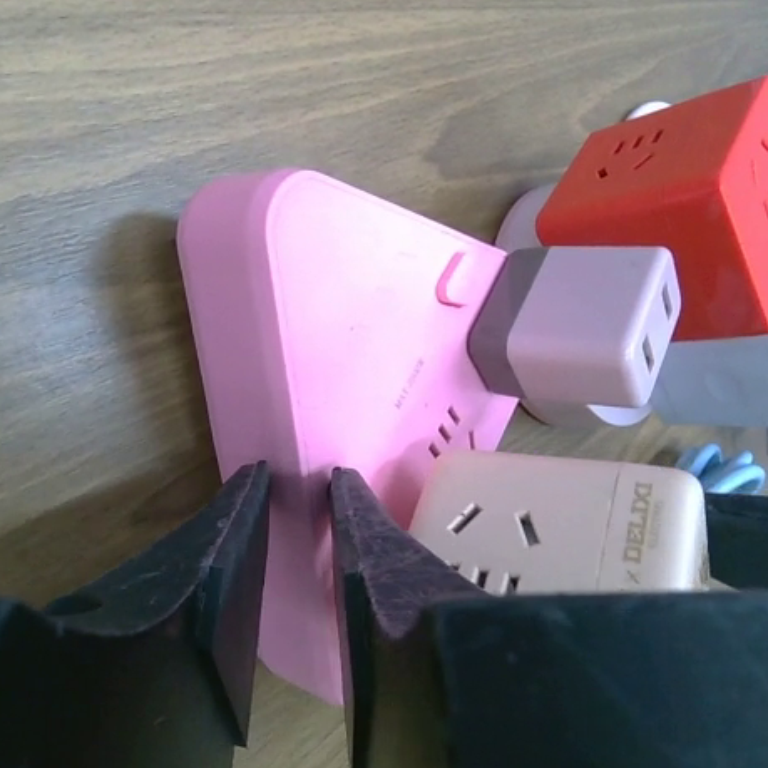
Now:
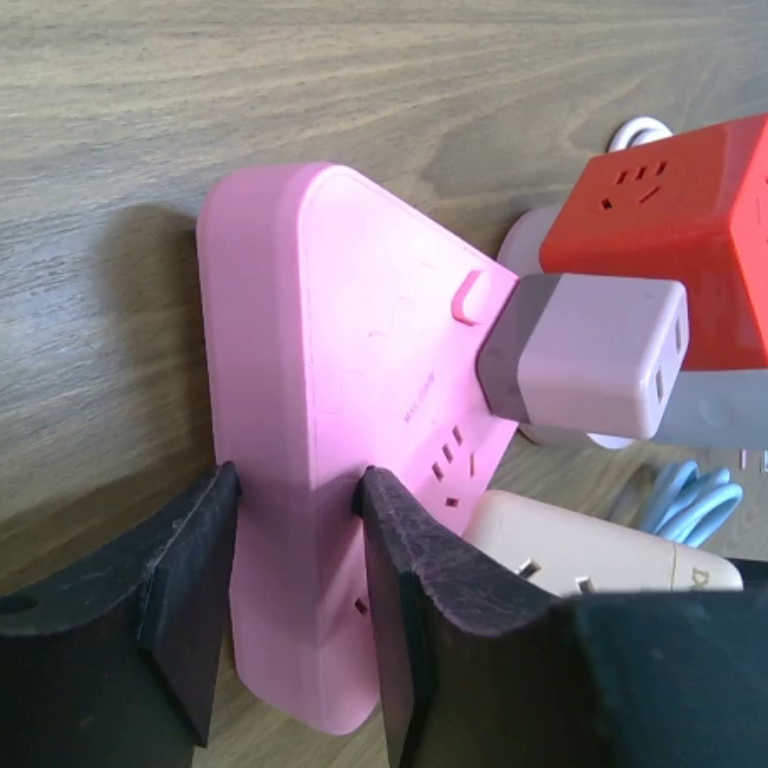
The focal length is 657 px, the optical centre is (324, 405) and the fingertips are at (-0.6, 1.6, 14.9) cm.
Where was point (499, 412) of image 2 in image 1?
[496, 389]
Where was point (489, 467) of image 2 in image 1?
[490, 444]
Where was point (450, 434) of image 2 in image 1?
[446, 414]
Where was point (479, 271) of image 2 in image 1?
[462, 254]
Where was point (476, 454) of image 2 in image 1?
[475, 432]
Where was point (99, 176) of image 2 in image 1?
[110, 155]
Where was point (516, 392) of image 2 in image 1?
[508, 368]
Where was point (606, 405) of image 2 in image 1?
[594, 376]
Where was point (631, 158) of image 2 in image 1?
[629, 129]
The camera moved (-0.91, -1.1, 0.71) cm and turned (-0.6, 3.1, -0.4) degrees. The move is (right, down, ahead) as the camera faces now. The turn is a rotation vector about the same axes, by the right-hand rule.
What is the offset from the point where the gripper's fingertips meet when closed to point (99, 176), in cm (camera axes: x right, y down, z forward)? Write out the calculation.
In image 1: (110, 155)
Lens distortion: small
Without the rotation = (110, 155) rotated by (0.6, -3.1, 0.4) degrees = (71, 140)
Parallax in y = 140 - 176 = -36 px
Pixels from centre = 140 - 405 = -265 px
Depth = (focal length * move down - pixels from centre * move ahead) / parallax = (657 * (-1.1) - (-265) * 0.71) / (-36) = (-722.7 - (-188.15)) / (-36) = -534.55 / (-36) = 14.8 cm
Right of the camera = (x - centre x) * depth / focal length = (99 - 324) * 14.8 / 657 = -5.1 cm
Down from the camera = (y - centre y) * depth / focal length = (176 - 405) * 14.8 / 657 = -5.2 cm
From the fingertips = (right, down, depth) - fingertips = (-5.1, -5.2, 14.8) - (-0.6, 1.6, 14.9) = (-4.5, -6.8, -0.1) cm
Is that point where the fingertips would close? no
